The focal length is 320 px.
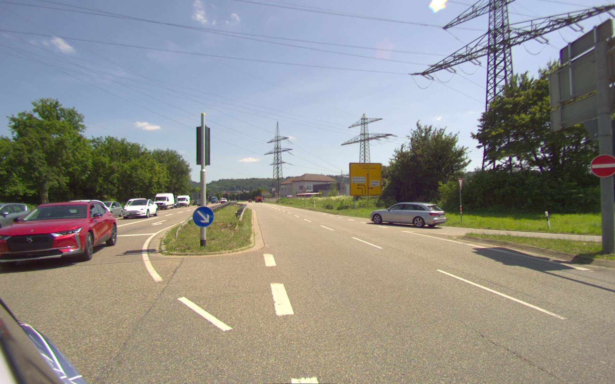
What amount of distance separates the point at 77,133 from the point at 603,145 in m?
56.5

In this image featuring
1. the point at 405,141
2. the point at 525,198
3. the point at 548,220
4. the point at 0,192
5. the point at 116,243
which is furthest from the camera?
the point at 0,192

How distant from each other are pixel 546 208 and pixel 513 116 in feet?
24.0

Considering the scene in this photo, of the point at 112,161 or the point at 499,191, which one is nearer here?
the point at 499,191

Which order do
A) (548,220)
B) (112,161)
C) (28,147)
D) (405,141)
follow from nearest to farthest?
(548,220)
(28,147)
(405,141)
(112,161)

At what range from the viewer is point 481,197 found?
83.5 feet

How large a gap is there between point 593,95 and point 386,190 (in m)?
33.3

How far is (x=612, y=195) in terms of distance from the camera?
2072cm

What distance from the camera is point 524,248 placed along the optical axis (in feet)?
32.4

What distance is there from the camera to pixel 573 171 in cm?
2303

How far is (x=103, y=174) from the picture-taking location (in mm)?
47418

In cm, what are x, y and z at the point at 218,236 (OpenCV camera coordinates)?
(-290, 153, 1107)

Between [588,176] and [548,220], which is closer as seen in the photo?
[548,220]

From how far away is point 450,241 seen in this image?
1159 centimetres

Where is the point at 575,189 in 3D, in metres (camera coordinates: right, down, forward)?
(18.19, -0.08, 21.30)

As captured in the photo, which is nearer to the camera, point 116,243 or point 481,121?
point 116,243

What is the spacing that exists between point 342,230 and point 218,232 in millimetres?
6013

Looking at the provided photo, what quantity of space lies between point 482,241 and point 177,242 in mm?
10675

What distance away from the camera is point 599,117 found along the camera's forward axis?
892cm

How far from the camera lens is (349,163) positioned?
33.3 metres

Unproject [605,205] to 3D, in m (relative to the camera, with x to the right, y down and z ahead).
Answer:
(20.52, 0.94, 21.64)

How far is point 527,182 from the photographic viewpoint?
74.5 feet

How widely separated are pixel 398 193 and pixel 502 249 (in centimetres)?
3092
